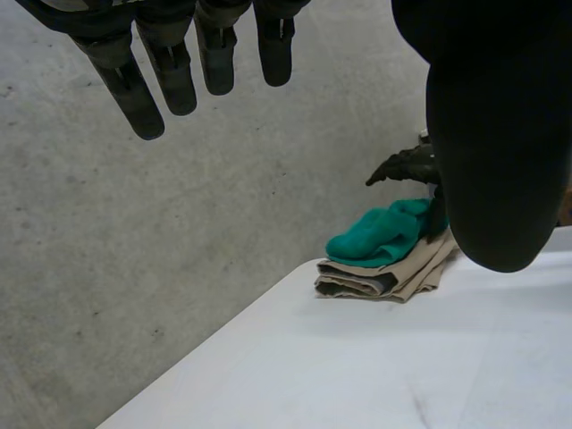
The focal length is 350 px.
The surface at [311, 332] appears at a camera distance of 57.7 centimeters.
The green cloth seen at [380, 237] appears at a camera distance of 57.5 centimeters.
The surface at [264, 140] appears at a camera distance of 96.4 centimeters.
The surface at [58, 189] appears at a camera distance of 60.8 centimeters.
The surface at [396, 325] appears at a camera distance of 49.3 centimeters.
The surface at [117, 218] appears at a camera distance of 66.8 centimeters.
